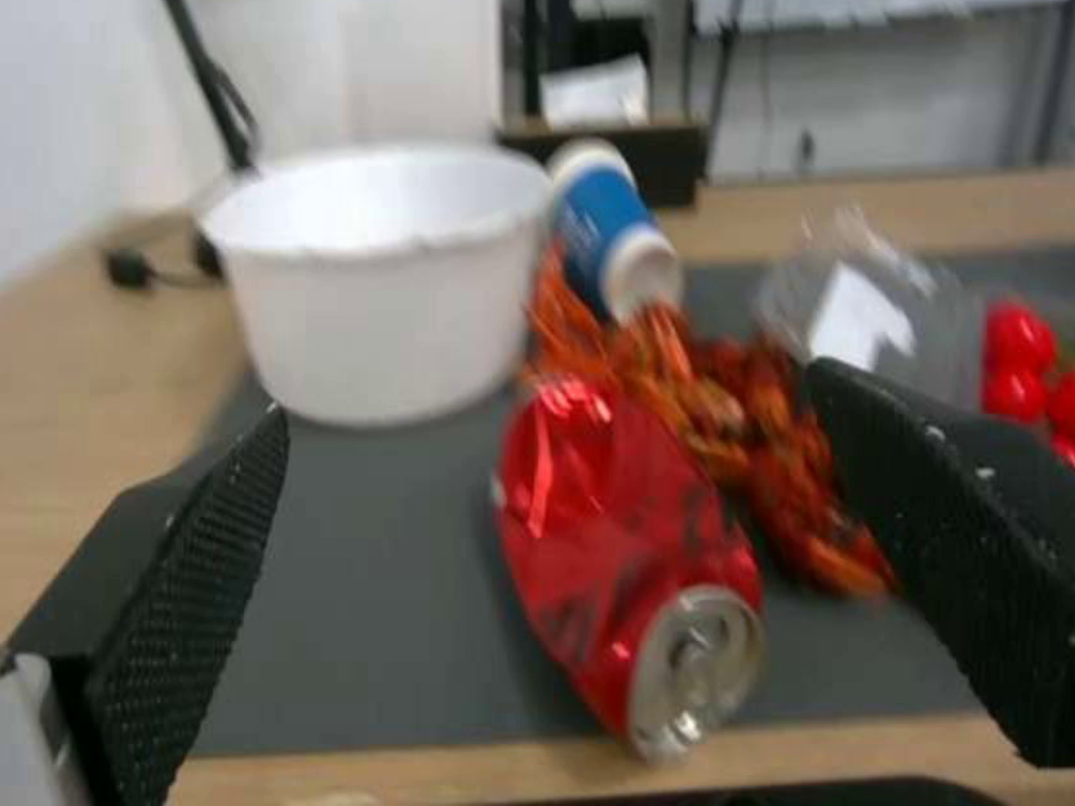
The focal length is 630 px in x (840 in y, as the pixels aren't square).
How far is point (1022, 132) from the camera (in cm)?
263.2
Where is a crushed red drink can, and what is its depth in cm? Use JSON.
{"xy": [627, 550], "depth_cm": 23.6}
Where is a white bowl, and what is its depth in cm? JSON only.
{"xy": [373, 266], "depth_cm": 32.7}
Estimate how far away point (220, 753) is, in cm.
22.0
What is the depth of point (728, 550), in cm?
21.0
